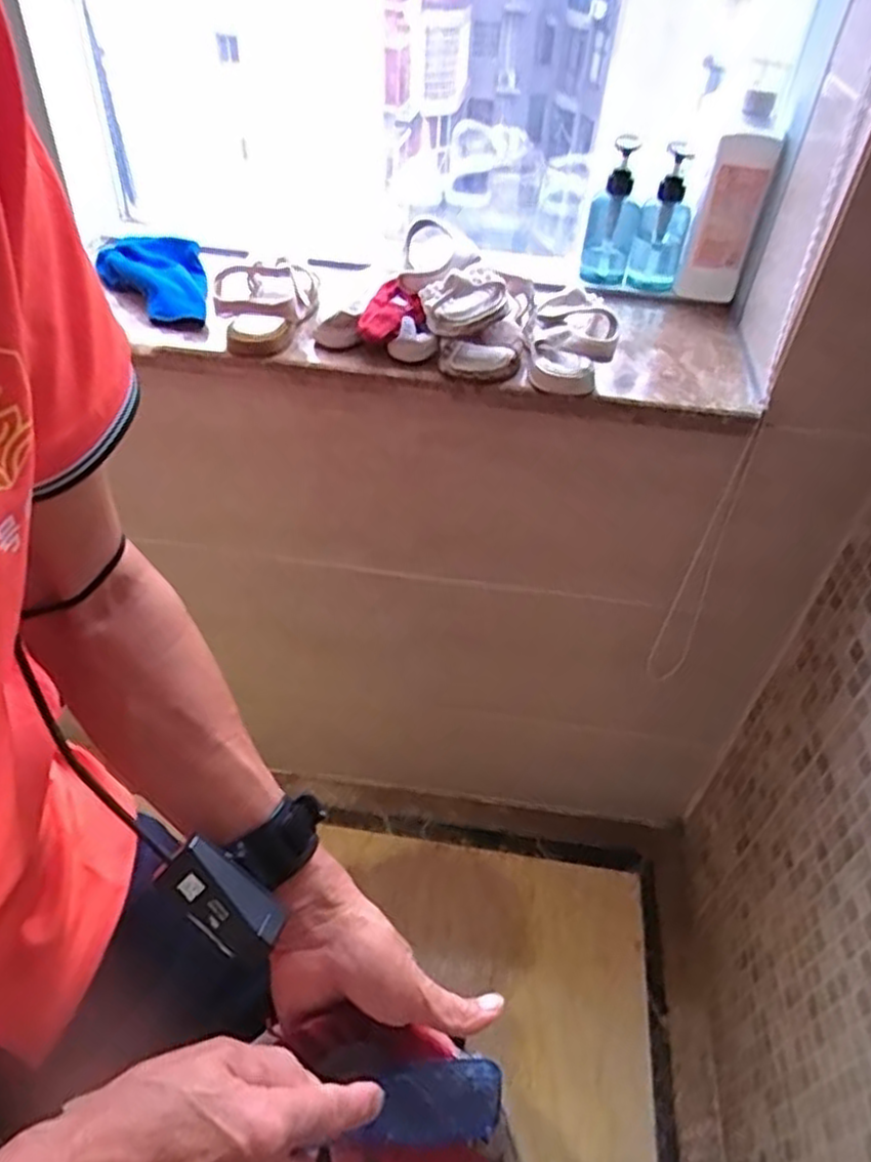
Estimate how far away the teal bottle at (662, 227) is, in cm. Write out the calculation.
Edge pixels: (683, 143), (644, 292)
True size ≈ 17.5 cm
Apparent size = √((683 − 644)² + (292 − 143)²) = 154 px
Focal length ≈ 740 px
Distance = focal length × true size / apparent size = 740 × 17.5 / 154 = 84.1 cm
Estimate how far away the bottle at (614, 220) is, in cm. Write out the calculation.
Edge pixels: (631, 134), (598, 287)
True size ≈ 18.0 cm
Apparent size = √((631 − 598)² + (287 − 134)²) = 157 px
Distance = focal length × true size / apparent size = 740 × 18.0 / 157 = 84.8 cm
